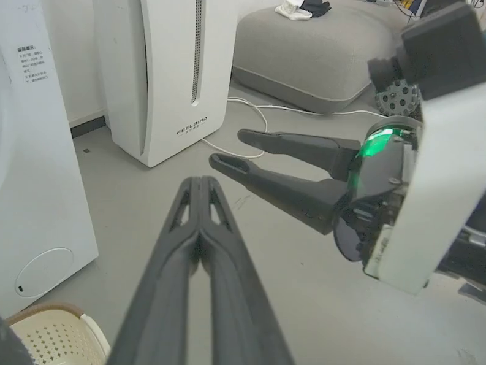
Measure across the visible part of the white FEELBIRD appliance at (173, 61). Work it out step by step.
Real size ≈ 39.4 cm
Endpoints: (99, 61), (231, 61)
Size in the image = 231 - 99 = 132 px
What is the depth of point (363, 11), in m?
1.321
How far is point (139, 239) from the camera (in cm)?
74.3
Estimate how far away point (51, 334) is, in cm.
49.1
